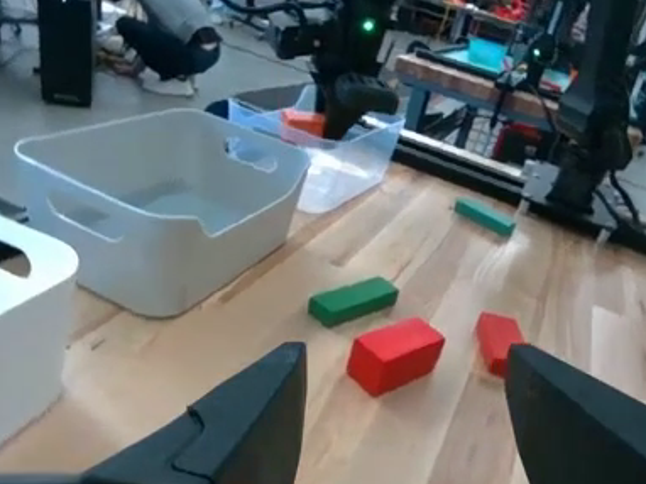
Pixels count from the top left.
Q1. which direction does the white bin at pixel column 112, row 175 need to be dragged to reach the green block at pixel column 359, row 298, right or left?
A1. Right

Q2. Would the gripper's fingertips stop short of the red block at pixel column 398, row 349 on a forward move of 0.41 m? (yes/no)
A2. No

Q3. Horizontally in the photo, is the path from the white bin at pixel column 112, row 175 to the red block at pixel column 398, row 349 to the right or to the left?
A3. Right

